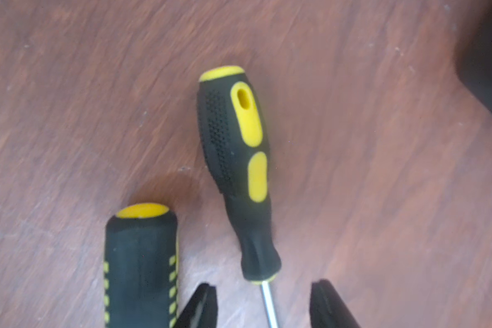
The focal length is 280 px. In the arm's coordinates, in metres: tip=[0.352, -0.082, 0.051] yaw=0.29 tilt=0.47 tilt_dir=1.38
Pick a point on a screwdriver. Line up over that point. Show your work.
Screwdriver: pixel (235, 143)
Spot straight below the gripper: (254, 257)
Gap right in the image ≈ -0.009 m
Gap up in the image ≈ 0.047 m
Image right, in the arm's axes = (cos(yaw), sin(yaw)) = (cos(0.29), sin(0.29)) = (0.958, 0.286)
Image up, in the arm's axes = (-sin(yaw), cos(yaw)) = (-0.286, 0.958)
Move = gap right × image right + gap up × image up = -0.009 × (0.958, 0.286) + 0.047 × (-0.286, 0.958) = (-0.022, 0.042) m
Target = tip + move = (0.352, -0.082) + (-0.022, 0.042) = (0.330, -0.040) m
Distance to move = √((-0.022)² + 0.042²) = 0.047 m
Lined up already (within 0.02 m)? 0.047 ≥ 0.02, so no
